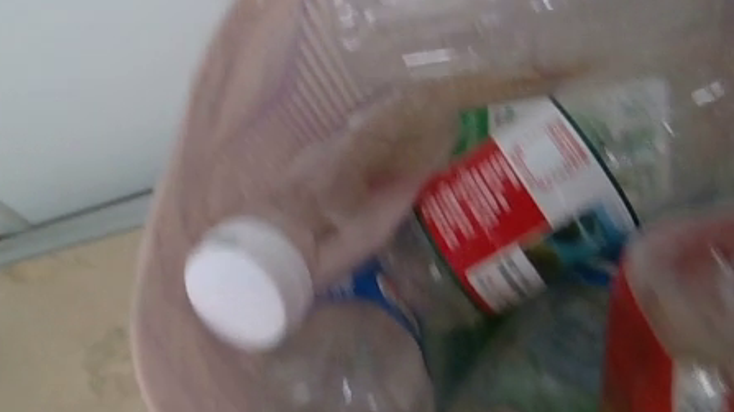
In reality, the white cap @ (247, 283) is 4.1 centimeters wide.
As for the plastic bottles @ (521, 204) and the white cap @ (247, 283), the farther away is the plastic bottles.
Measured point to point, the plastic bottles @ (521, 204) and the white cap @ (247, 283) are 10.6 centimeters apart.
